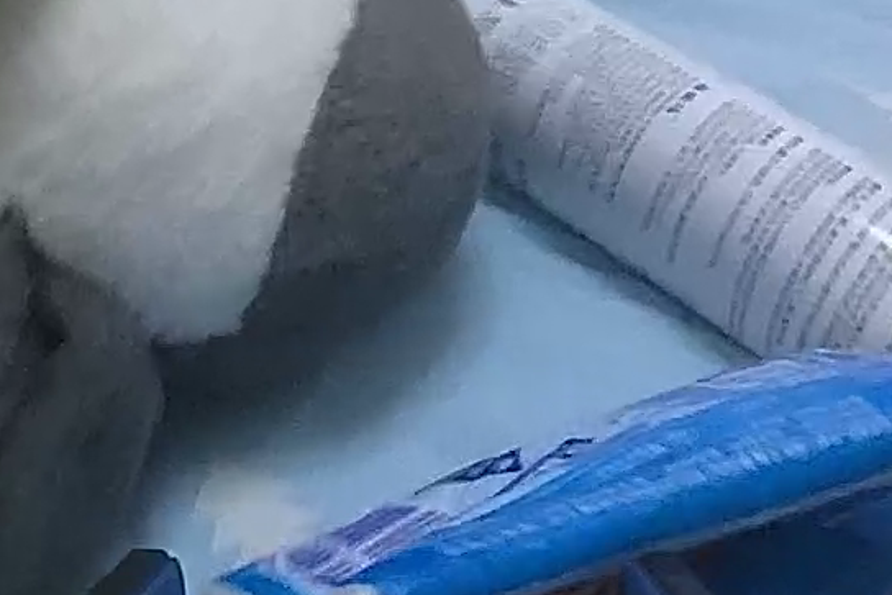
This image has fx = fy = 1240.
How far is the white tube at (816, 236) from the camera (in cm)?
31.6
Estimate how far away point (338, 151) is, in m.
0.244
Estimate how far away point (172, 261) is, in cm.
23.1
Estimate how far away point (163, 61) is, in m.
0.228
